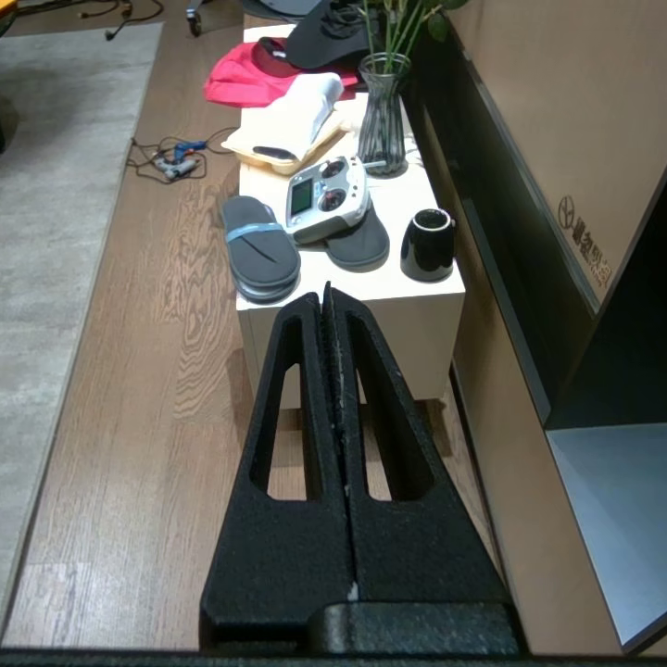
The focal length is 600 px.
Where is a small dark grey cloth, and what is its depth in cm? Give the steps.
Pixel: (357, 246)
Endpoints: (350, 228), (378, 264)
Size in pixels = √((378 - 350)² + (264 - 228)²) = 46 px
Physical size ≈ 8.1 cm
Distance = focal length · physical size / size in pixels = 600 · 8.1 / 46 = 105.7 cm
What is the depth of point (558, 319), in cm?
81.4
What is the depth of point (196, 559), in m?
1.117
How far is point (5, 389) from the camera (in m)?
1.425
